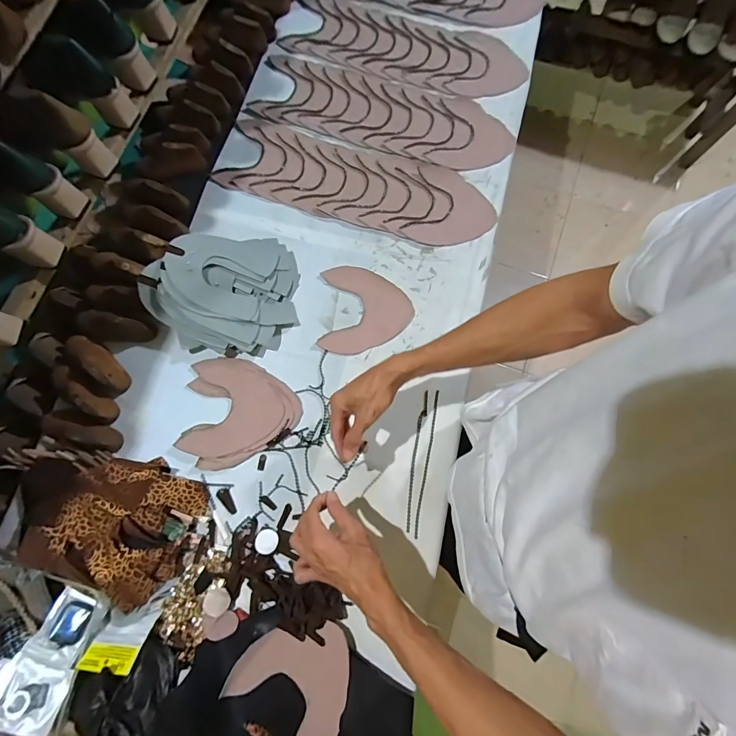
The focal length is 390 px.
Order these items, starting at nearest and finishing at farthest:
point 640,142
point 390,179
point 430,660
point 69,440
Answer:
1. point 430,660
2. point 69,440
3. point 390,179
4. point 640,142

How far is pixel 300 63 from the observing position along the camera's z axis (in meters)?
0.83

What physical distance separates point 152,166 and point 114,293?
0.28 m

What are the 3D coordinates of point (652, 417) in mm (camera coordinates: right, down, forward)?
(170, 29, 231)

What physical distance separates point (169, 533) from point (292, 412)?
0.26 meters

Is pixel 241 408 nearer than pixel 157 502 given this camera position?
No

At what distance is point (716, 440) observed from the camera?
0.628 feet

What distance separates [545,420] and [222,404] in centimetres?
51.4

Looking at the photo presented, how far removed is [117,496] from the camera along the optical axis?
55.5 cm

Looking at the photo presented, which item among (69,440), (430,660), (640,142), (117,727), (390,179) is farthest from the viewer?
(640,142)

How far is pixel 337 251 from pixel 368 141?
25.3 cm

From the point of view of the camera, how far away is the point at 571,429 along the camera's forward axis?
31.5 centimetres

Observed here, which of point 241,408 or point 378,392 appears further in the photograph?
point 241,408

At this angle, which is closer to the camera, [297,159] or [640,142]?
[297,159]

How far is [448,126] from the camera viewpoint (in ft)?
2.60

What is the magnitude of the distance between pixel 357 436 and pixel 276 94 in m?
0.76

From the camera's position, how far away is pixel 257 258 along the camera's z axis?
67.3cm

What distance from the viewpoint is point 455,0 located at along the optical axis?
874mm

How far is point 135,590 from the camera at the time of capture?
0.54 metres

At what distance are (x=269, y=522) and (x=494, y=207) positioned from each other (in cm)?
70.1

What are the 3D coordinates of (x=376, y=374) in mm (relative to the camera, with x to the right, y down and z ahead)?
(12, 8, 507)

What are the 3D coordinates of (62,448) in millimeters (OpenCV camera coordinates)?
(-490, 128, 620)

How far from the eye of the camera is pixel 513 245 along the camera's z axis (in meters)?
1.57
